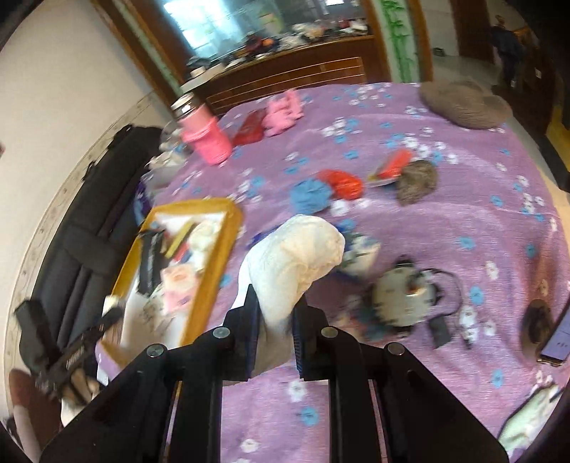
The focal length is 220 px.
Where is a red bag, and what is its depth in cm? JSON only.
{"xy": [344, 183], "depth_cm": 27.8}
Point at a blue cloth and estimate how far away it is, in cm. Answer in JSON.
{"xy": [309, 194], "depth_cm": 28.3}
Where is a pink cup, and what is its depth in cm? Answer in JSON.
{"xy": [205, 137], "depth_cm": 44.1}
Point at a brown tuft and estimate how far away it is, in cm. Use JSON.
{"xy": [417, 185], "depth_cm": 23.8}
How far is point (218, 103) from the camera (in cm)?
121.6
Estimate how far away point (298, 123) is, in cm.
47.1
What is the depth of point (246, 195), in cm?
39.4
